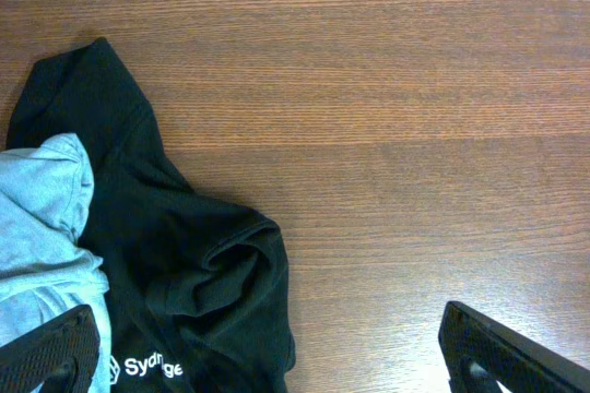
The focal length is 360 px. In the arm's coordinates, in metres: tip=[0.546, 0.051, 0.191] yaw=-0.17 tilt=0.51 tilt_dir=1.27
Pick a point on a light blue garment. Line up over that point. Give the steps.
Light blue garment: at (10, 273)
Spot straight below the gripper: (252, 254)
Error right in the picture: about -0.161 m
Error up in the picture: about -0.012 m
Picture right, in the arm's axes = (cos(yaw), sin(yaw)) = (cos(-0.17), sin(-0.17)) = (0.986, -0.169)
Picture up, in the arm's axes = (-sin(yaw), cos(yaw)) = (0.169, 0.986)
Move = error right * picture right + error up * picture up = -0.161 * (0.986, -0.169) + (-0.012) * (0.169, 0.986) = (-0.161, 0.015) m
Target = tip + move = (0.546, 0.051) + (-0.161, 0.015) = (0.385, 0.066) m
Length of the move = sqrt((-0.161)^2 + 0.015^2) = 0.162 m
Already lined up (within 0.02 m)? 0.162 >= 0.02, so no
